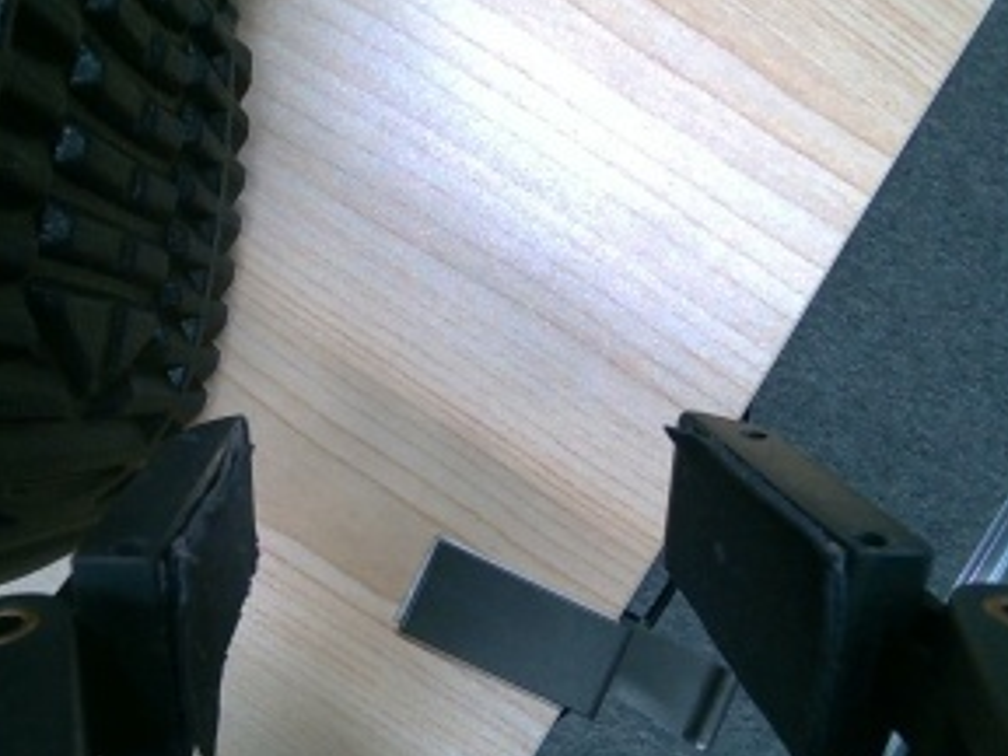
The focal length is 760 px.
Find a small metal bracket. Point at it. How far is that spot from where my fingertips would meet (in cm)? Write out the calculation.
Where the fingertips would meet: at (461, 457), depth: about 11.2 cm
Small metal bracket: at (575, 656), depth: about 15.6 cm
Forward = object depth - fingertip depth = 15.6 - 11.2 = 4.4 cm
Right of the fingertips: about 2.7 cm
Down from the fingertips: about 4.3 cm
Total distance = sqrt(forward^2 + right^2 + down^2) = sqrt(4.4^2 + 2.7^2 + 4.3^2) = 6.7 cm
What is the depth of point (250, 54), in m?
0.145
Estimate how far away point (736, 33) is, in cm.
16.7
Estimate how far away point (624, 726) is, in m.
0.769
